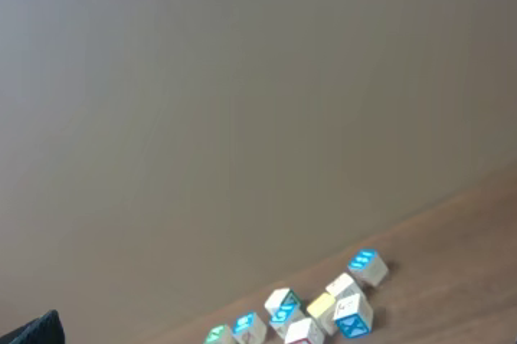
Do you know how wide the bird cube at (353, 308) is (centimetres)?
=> 4.0 centimetres
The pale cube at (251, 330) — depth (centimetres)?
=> 59.2 centimetres
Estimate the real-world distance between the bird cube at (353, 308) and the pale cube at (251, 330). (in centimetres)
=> 16.8 centimetres
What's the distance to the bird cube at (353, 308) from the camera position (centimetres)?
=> 48.4 centimetres
